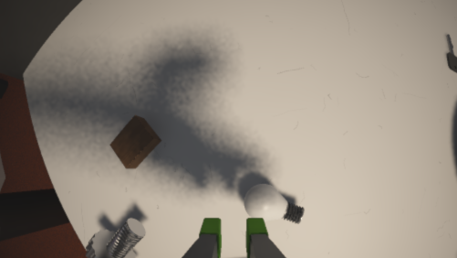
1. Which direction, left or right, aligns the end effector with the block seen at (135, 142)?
left
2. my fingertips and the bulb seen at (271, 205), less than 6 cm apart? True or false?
true
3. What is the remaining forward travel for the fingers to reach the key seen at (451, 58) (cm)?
4.8 cm
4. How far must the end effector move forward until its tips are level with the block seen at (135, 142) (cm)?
6.1 cm
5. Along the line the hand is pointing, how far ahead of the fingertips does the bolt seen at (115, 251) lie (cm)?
3.2 cm
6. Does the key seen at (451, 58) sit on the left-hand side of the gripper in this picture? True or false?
false
